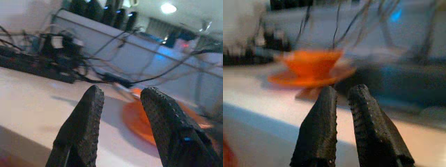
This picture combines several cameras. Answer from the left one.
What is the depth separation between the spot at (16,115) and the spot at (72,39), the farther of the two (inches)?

Approximately 14.4 inches.

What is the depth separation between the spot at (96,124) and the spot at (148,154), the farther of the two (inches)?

Approximately 7.3 inches.

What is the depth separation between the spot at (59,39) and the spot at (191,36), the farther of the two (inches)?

Approximately 3.3 inches.

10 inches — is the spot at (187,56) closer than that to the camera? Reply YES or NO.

NO.

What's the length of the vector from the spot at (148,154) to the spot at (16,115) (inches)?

Approximately 9.6 inches.

